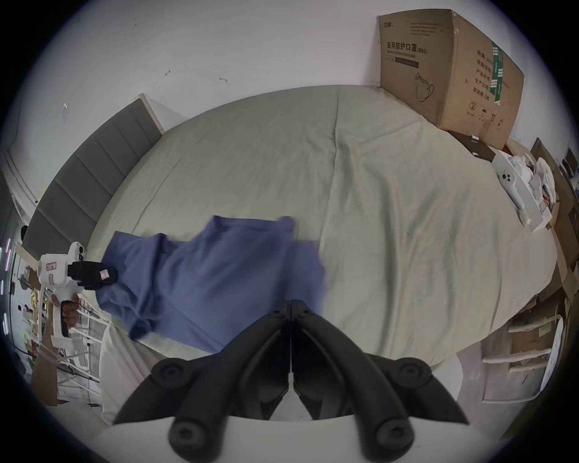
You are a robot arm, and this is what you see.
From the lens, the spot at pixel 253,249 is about 24 cm away.
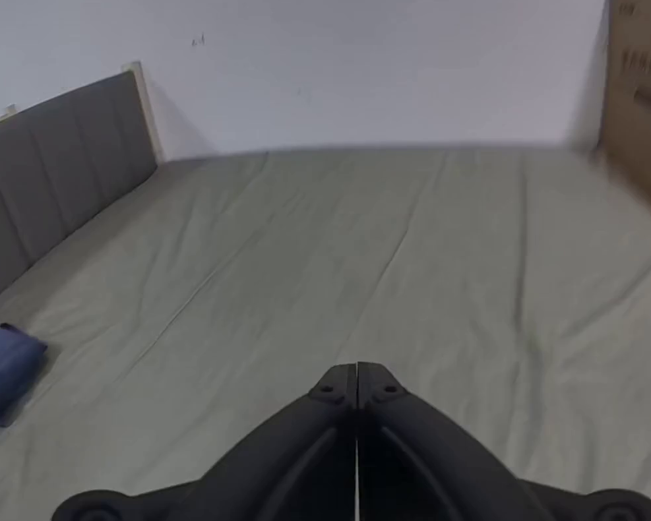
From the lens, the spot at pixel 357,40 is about 93 cm away.
